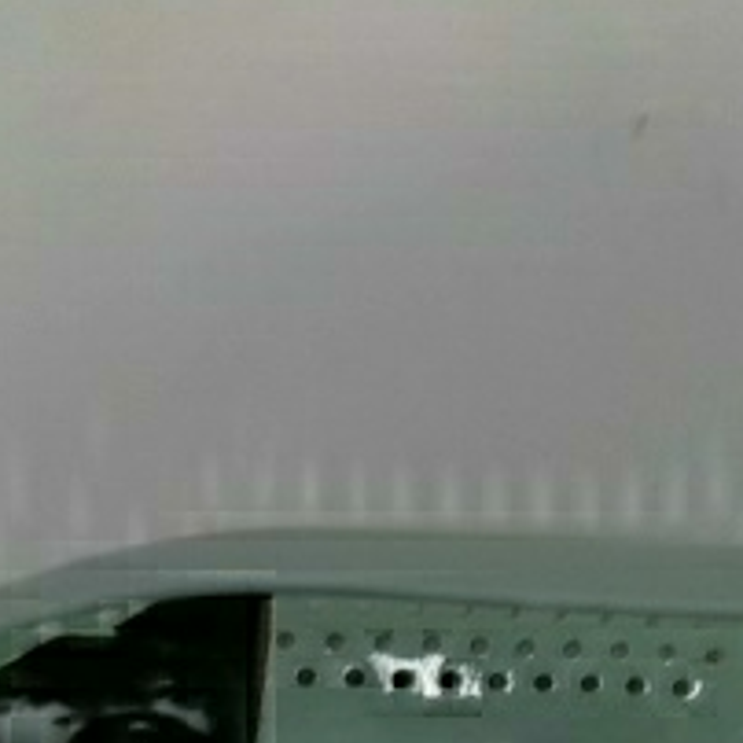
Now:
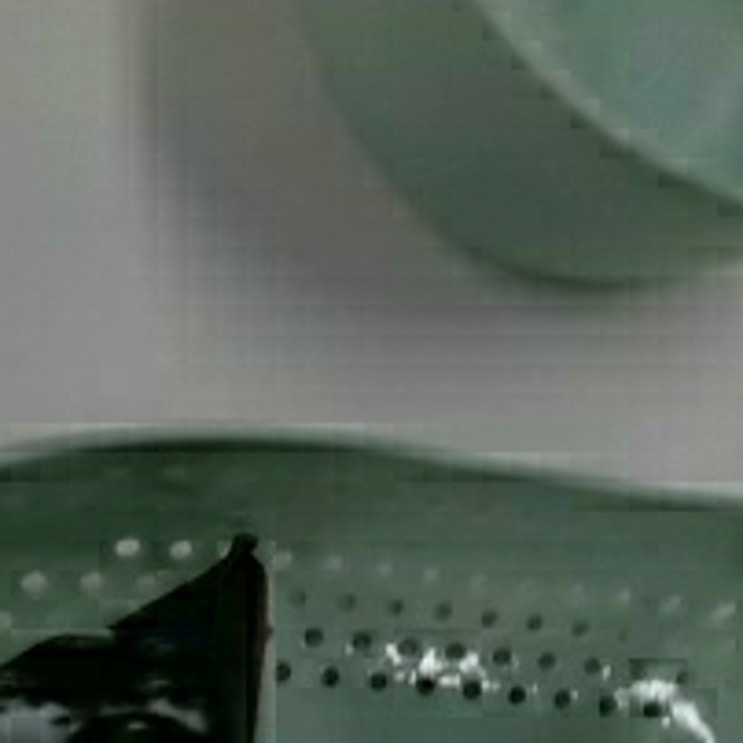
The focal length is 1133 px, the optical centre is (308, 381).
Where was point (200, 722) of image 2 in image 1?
on the gripper
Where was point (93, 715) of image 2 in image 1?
on the gripper
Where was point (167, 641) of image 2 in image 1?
on the gripper
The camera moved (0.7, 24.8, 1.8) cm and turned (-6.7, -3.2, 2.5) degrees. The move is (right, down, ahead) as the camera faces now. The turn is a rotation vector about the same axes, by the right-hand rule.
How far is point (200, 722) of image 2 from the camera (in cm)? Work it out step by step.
Match in image 1: it moves with the camera, so can't triangulate
Depth by eye ≈ 10.7 cm
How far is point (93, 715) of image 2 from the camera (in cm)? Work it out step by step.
Match in image 1: it moves with the camera, so can't triangulate
Depth by eye ≈ 10.5 cm
